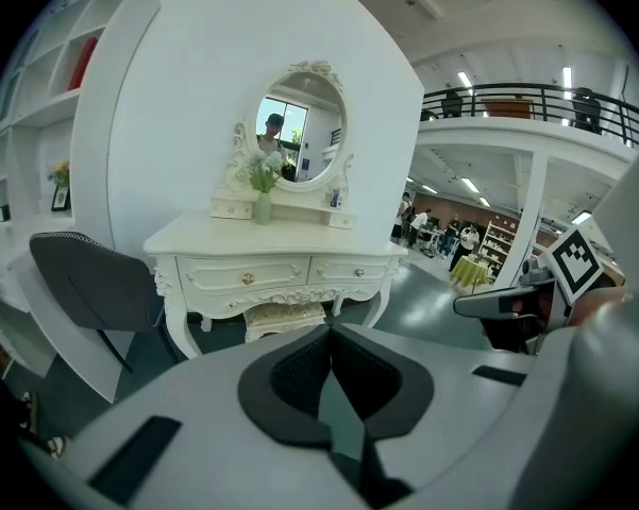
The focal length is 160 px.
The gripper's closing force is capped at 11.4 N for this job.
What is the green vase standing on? The green vase is standing on the white dressing table.
Kindly provide the distance between the spot at [444, 158] and the spot at [401, 310]. Measure in metres. ~4.04m.
distance from the spot at [426, 336] to the cream cushioned stool seen at [284, 317]? Measure in metres. ~1.34m.
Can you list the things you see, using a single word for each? Mirror, table, vase, flowers, chair, stool, shelves, railing, people, gripper
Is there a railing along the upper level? Yes, a dark railing runs along the upper level.
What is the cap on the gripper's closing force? The gripper's closing force is capped at 11.4 N.
